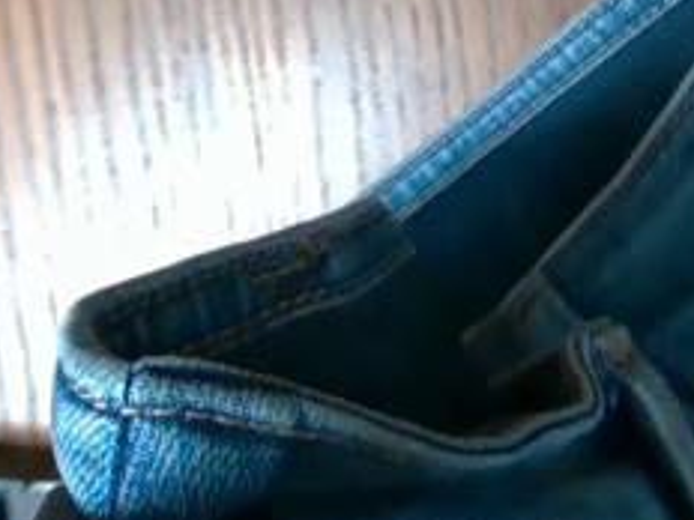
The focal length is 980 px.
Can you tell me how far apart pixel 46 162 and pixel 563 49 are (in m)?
0.127

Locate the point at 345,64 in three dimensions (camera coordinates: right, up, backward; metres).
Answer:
(-0.001, 0.043, -0.213)

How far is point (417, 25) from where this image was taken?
8.15 inches

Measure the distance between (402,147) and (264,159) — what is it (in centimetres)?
3.2

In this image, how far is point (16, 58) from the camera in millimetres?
233

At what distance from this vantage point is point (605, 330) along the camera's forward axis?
184mm

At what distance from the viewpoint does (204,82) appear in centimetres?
22.2

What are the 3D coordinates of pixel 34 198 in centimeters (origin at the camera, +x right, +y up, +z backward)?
(-8.1, 1.6, -24.1)

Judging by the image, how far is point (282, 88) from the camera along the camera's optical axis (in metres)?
0.218

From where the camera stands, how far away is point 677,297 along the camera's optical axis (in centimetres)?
19.0

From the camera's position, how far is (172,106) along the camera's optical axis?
226mm

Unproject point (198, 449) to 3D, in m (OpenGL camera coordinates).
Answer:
(-0.013, -0.016, -0.082)

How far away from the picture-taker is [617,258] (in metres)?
0.188

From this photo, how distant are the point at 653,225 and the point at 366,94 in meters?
0.064

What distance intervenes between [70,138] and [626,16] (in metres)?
0.129

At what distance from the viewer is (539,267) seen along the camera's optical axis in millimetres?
188
